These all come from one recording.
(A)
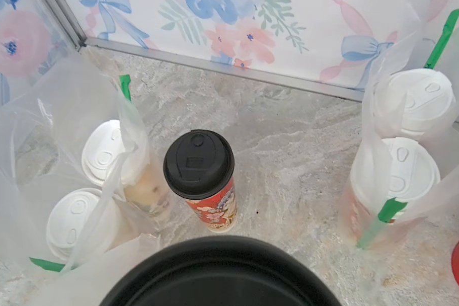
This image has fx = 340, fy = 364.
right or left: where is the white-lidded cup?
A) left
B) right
B
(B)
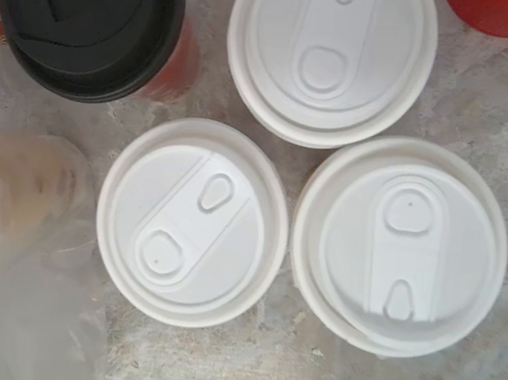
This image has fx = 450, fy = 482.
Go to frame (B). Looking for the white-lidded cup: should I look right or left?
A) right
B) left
A
